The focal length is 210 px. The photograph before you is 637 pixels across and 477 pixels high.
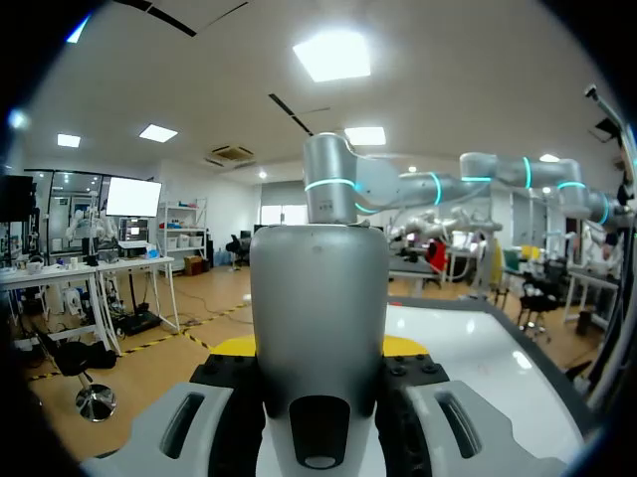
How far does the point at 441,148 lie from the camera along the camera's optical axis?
304.4 cm

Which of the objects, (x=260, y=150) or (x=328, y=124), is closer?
(x=328, y=124)

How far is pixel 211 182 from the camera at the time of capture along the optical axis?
15.288ft

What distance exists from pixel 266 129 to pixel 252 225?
344.7cm

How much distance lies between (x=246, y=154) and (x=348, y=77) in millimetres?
2925

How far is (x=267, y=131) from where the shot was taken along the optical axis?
295.5 centimetres

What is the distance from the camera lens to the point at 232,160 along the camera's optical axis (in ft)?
13.701

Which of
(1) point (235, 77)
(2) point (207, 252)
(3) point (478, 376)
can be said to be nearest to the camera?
(3) point (478, 376)

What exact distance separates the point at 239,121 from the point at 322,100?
129.3 cm

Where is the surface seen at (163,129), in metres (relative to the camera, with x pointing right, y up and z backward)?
(-2.554, 1.861, -2.252)

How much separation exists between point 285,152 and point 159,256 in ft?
10.567

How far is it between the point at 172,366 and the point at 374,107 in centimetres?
340.4

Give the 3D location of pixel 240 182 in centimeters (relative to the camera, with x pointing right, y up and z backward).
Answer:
(-233.0, 178.1, -540.6)

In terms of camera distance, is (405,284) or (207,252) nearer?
(405,284)

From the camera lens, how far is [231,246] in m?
4.649

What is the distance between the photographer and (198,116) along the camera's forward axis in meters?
2.182

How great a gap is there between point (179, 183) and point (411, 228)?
4.807 meters

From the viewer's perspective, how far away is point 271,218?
5691 mm

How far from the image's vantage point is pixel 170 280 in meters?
1.527

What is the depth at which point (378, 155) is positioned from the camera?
3763mm

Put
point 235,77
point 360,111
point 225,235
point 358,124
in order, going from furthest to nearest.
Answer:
point 225,235 → point 358,124 → point 360,111 → point 235,77

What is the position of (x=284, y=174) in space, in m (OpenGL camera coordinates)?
(-1.009, 1.833, -5.132)

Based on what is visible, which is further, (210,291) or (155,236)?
(155,236)
